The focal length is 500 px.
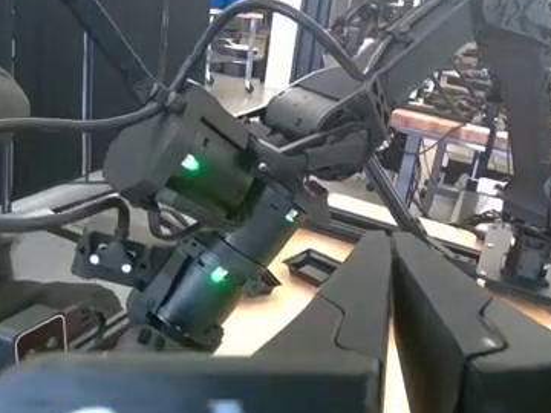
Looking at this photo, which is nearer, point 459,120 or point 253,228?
point 253,228

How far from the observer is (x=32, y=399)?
0.038 metres

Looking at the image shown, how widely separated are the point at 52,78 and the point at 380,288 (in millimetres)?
2734

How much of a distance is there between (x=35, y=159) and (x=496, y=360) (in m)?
2.815

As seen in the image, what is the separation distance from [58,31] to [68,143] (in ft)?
1.914

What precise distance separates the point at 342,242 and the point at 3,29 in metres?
2.057

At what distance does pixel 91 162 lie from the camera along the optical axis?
116.07 inches

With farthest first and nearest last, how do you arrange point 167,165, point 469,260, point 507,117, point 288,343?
point 469,260
point 507,117
point 167,165
point 288,343

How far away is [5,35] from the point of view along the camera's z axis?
86.12 inches

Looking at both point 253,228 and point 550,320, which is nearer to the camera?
point 253,228

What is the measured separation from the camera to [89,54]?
2.671 metres

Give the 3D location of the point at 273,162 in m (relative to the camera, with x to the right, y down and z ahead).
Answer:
(0.000, -0.029, 0.335)

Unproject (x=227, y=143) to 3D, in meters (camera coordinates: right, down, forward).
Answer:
(-0.029, -0.040, 0.319)

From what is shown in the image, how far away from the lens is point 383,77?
1.237 feet

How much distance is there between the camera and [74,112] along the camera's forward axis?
270.0 cm

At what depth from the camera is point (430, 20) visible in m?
0.404

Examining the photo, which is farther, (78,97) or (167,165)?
(78,97)

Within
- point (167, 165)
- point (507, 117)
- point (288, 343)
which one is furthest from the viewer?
point (507, 117)

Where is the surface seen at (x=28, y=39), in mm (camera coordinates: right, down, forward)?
(-1089, -751, 2321)

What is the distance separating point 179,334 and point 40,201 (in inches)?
96.81

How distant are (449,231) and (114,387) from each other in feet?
2.532

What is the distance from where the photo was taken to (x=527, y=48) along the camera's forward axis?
44.0 cm

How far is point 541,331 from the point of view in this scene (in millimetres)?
62
